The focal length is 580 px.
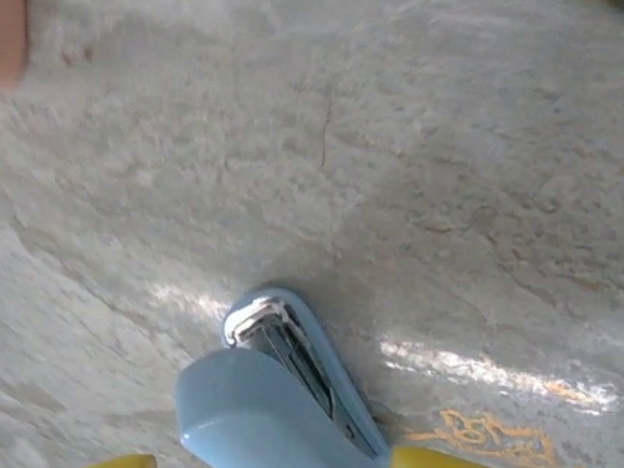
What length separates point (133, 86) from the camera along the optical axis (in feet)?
0.525

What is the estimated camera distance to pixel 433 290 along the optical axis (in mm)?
147

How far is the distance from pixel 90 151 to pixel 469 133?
0.107 m

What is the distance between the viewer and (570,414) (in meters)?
0.143

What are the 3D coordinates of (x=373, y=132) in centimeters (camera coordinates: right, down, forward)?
(1.5, -2.5, 14.3)

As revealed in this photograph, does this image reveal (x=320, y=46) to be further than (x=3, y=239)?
No

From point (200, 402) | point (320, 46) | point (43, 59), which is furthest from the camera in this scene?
point (43, 59)

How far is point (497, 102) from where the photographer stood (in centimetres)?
13.4

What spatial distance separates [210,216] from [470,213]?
0.069m

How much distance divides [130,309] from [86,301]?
17 mm

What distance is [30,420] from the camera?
0.199 metres

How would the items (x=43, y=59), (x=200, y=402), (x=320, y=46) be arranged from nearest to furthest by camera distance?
(x=200, y=402) < (x=320, y=46) < (x=43, y=59)

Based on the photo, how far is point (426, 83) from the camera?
5.43 inches

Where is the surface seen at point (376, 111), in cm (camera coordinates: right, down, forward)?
(1.5, -2.9, 14.2)

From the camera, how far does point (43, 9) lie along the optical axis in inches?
6.44

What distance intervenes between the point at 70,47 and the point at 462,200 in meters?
0.117

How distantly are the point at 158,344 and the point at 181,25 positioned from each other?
93 mm

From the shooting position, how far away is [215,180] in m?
0.158

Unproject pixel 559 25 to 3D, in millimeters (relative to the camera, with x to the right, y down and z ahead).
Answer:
(52, -44, 128)

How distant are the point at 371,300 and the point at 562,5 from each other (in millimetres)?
79

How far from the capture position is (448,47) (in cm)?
13.5

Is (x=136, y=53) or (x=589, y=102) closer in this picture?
(x=589, y=102)

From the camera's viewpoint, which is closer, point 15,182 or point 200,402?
point 200,402
